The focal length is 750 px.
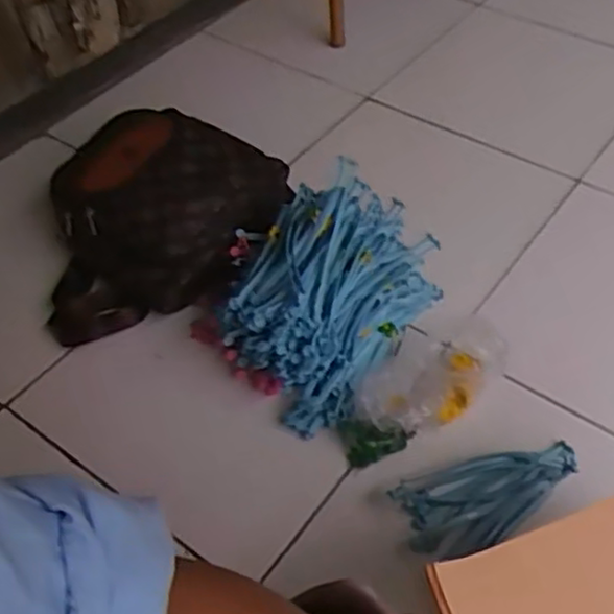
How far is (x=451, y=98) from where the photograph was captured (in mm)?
1210

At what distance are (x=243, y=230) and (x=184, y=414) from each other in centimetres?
23.8

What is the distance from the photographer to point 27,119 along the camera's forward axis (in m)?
1.17

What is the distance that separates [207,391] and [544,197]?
562 mm

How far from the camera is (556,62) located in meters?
1.22

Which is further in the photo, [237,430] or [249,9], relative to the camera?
[249,9]

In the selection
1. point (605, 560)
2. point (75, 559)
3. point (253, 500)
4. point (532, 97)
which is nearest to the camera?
point (75, 559)

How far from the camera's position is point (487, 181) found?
1.10 metres

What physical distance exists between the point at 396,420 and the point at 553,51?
76.0cm

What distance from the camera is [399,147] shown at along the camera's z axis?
1164mm

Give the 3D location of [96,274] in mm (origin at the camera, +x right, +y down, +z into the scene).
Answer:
(-268, -42, 957)

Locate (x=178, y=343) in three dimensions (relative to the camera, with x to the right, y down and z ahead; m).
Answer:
(-0.158, 0.044, 0.920)

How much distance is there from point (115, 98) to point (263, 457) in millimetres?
665

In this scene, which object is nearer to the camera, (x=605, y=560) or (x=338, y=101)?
(x=605, y=560)

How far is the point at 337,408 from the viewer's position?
851 mm

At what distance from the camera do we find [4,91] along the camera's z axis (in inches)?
45.16

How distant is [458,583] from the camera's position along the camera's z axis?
51.8 centimetres

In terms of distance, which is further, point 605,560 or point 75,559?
point 605,560

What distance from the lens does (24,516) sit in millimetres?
282

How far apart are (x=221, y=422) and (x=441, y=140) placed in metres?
0.57

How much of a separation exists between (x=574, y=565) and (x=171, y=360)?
531mm

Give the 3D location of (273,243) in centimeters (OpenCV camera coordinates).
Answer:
(-4.0, -7.4, 87.9)

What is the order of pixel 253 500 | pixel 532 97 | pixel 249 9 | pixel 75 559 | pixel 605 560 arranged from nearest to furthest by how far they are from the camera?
1. pixel 75 559
2. pixel 605 560
3. pixel 253 500
4. pixel 532 97
5. pixel 249 9
